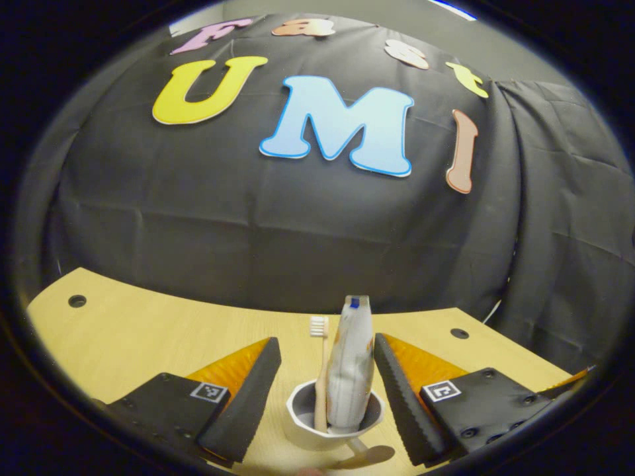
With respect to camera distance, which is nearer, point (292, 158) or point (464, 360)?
point (464, 360)

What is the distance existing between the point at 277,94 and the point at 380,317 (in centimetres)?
76.1

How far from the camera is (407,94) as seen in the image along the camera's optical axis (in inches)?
19.78

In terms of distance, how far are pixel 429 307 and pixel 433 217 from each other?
0.368m

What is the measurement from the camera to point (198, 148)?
467mm

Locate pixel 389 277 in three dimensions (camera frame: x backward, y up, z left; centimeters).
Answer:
(-60.4, -13.4, -21.9)

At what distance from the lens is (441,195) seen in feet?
1.892

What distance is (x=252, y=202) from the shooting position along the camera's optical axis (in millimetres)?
515

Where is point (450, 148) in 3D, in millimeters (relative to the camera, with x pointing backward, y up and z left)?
(-553, 349, -441)

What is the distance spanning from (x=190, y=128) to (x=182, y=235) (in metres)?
0.351

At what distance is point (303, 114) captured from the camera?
49.4cm

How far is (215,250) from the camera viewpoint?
1.703ft

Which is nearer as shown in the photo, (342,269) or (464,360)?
(464,360)

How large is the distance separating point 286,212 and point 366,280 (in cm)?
31.6

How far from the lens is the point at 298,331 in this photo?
40.4 cm

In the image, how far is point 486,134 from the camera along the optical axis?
554mm
